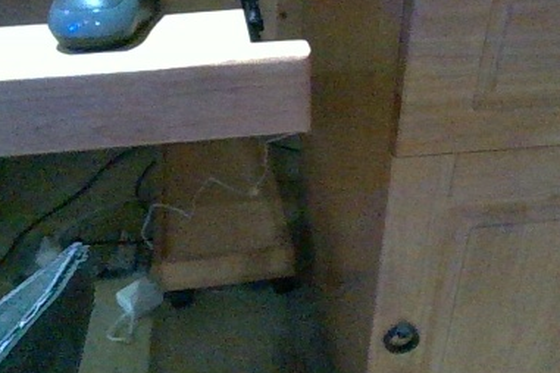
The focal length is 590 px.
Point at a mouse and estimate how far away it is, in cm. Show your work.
Position in the image: (102, 11)
Edges: (49, 11), (156, 11)
Apparent size = 156 - 49 = 107 px
Real size ≈ 6.2 cm
Depth = focal length · real size / apparent size = 590 · 6.2 / 107 = 34.2 cm
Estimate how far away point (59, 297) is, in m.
0.086
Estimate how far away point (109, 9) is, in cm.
32.3
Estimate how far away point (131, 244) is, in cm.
122.5
